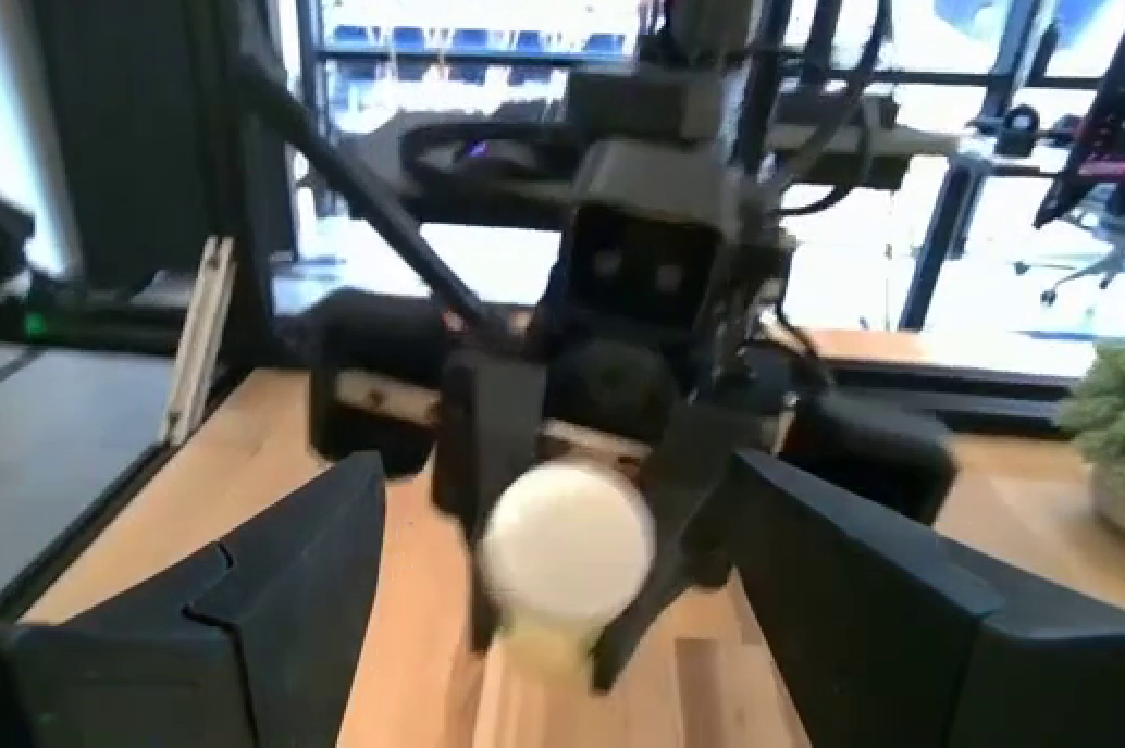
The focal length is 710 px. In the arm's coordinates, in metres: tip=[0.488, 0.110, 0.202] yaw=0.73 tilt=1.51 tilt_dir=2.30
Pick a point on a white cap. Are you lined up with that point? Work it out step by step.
White cap: pixel (564, 542)
Spot straight below the gripper: (559, 521)
Error right in the image ≈ 0.001 m
Error up in the image ≈ -0.002 m
Image right, in the arm's axes = (cos(yaw), sin(yaw)) = (cos(0.73), sin(0.73)) = (0.745, 0.667)
Image up, in the arm's axes = (-sin(yaw), cos(yaw)) = (-0.667, 0.745)
Move = error right × image right + error up × image up = 0.001 × (0.745, 0.667) + (-0.002) × (-0.667, 0.745) = (0.002, -0.001) m
Target = tip + move = (0.488, 0.110) + (0.002, -0.001) = (0.490, 0.109) m
Distance to move = √(0.002² + (-0.001)²) = 0.002 m
Lined up (within 0.02 m)? 0.002 < 0.02, so yes
